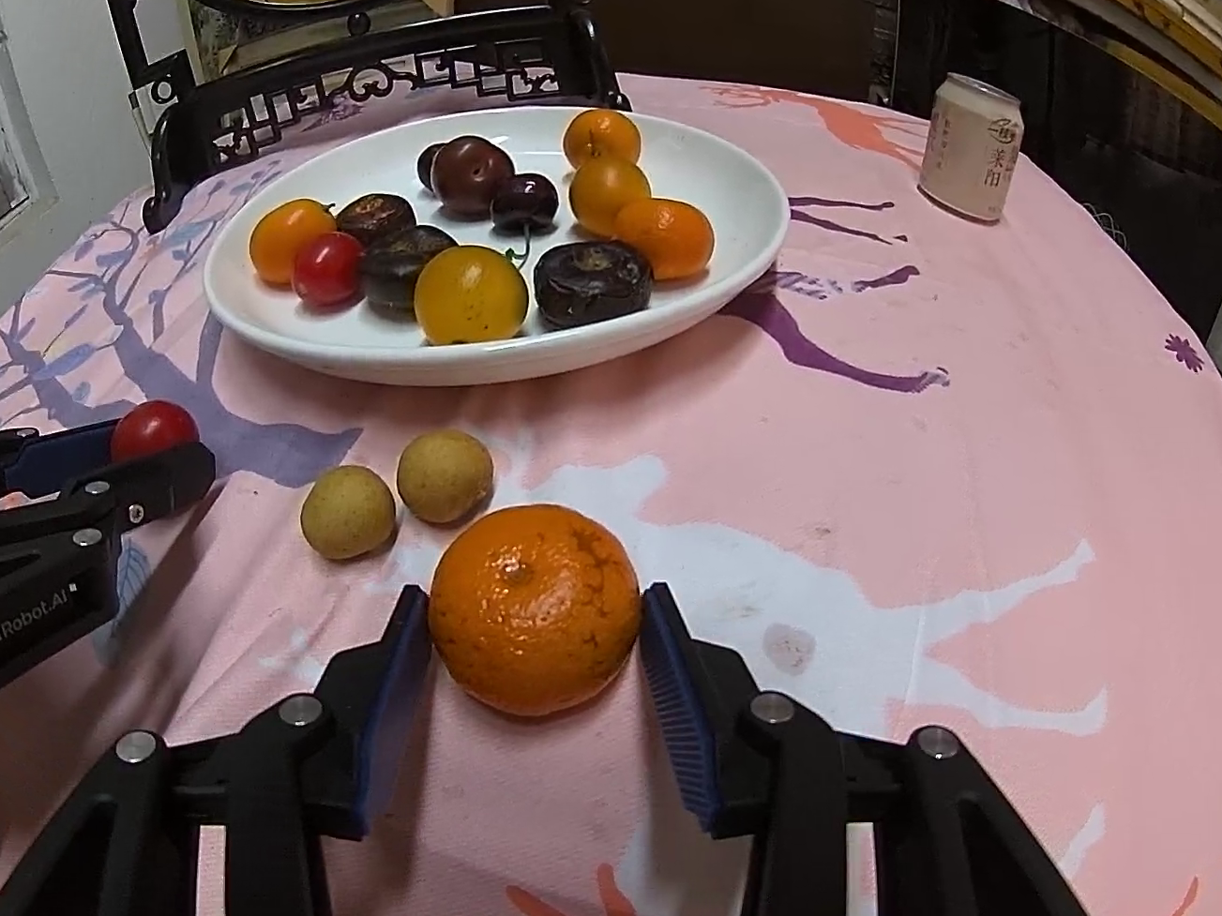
Plotting raw top-origin pixel (x, y) centers on a standard y-up chart, which point sits nearer the chart's top, the red tomato near (324, 275) or the large orange near (537, 588)?
1. the large orange
2. the red tomato

1.

Of the two ends of the x-interval covering the large orange near (537, 588) and the red tomato near (324, 275), which, left or right, is set by the large orange near (537, 588)?
1. right
2. left

1.

Moving a pointer leftward across the image, is the large orange near (537, 588) reached after the pale drink can near (975, 135)?
1. yes
2. no

1.

Which edge of the image, left or right, should be trimmed inward to remove the pale drink can near (975, 135) while keeping the red tomato near (324, 275)?
1. right
2. left

1.

Suppose a sound pulse were emitted from the camera. Which would it hit later, the pale drink can near (975, 135) or the large orange near (537, 588)?
1. the large orange
2. the pale drink can

2.

